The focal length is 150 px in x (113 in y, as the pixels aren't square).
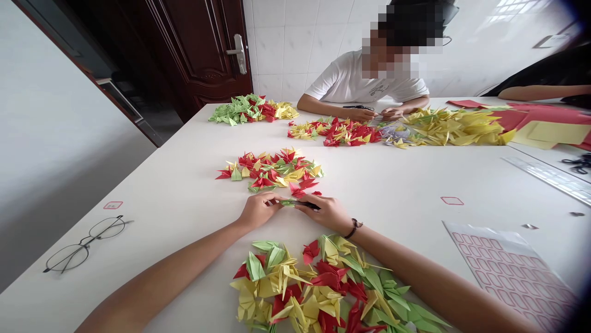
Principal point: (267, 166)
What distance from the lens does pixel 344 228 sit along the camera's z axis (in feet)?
0.850

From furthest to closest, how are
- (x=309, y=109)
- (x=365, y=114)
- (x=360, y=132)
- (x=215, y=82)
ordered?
1. (x=215, y=82)
2. (x=309, y=109)
3. (x=365, y=114)
4. (x=360, y=132)

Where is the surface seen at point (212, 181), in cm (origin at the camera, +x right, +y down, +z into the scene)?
(-15.6, 5.5, 41.2)

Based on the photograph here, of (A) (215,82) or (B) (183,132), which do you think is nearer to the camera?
(B) (183,132)

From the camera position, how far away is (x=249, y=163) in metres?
0.438

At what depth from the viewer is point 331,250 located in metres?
0.252

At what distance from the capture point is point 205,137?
62.2 centimetres

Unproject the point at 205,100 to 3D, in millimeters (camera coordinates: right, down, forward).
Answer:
(-736, -1034, 1716)

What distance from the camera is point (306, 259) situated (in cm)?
24.3

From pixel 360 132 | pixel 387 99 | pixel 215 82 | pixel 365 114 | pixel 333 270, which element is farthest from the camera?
pixel 215 82

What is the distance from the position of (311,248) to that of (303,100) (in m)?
0.846

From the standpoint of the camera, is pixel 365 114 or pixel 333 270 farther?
pixel 365 114

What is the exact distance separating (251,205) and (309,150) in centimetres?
34.0

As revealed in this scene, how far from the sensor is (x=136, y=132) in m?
1.084

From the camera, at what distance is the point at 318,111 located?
736mm

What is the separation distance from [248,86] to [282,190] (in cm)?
172.3

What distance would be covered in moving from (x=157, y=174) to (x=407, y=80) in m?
1.183

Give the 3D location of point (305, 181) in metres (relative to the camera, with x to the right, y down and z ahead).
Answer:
(0.099, 0.050, 0.382)

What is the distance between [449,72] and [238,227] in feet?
9.387

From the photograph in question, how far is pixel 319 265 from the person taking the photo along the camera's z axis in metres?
0.243

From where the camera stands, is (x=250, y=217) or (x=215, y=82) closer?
(x=250, y=217)

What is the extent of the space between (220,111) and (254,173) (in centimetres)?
62.0

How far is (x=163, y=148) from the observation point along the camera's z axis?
0.559 m
